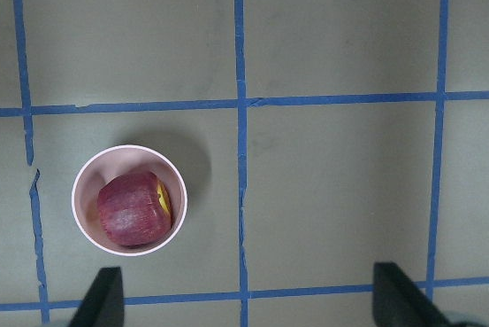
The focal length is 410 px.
Query: What lateral offset do the fingertips have to make up to be aligned with the bowl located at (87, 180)?
Result: Maybe 15.0cm to the left.
Query: Determine the axial distance between the fingertips and the bowl.
Result: Close to 27.2cm.
Query: How far does the hand have to reach forward to get level with the apple?
Result: That'd be 25.5cm.
Query: Check: the apple lies to the left of the end effector?
Result: yes
